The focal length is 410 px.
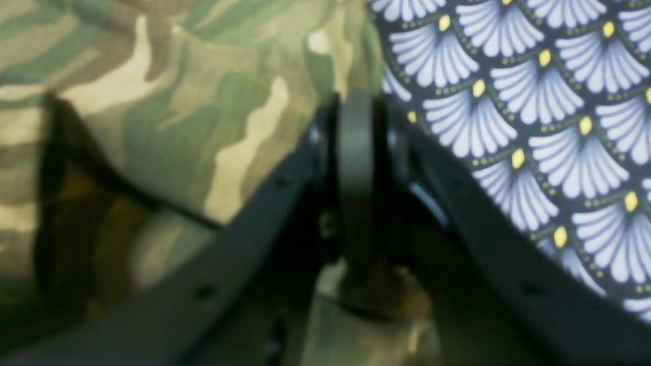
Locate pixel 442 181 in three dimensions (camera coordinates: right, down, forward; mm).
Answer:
(24, 0, 80)

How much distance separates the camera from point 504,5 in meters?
0.140

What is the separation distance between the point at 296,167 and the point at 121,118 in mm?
69

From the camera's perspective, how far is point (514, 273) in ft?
0.197

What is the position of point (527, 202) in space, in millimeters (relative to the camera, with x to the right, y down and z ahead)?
(67, 7, 128)

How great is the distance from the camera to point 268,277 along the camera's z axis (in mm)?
69

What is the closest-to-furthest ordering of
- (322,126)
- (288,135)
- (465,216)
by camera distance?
(465,216), (322,126), (288,135)

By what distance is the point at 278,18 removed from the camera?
0.133 meters

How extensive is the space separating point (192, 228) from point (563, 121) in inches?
4.97

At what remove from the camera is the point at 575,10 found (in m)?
0.137

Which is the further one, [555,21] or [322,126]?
[555,21]

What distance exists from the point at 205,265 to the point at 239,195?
2.17 inches

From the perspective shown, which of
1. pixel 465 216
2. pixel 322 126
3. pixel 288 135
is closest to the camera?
pixel 465 216

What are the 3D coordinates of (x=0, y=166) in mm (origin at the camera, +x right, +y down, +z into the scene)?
(-93, -5, 128)

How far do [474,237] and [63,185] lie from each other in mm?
119

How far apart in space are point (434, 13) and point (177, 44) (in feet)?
0.294

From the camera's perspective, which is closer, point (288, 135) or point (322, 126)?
point (322, 126)

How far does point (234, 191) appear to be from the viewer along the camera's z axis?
0.122 m

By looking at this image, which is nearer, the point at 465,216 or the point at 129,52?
the point at 465,216

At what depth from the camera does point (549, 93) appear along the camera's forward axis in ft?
0.437

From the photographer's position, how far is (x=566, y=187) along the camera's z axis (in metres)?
0.127

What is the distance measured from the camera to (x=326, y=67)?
0.125 metres

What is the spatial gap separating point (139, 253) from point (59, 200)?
28 mm
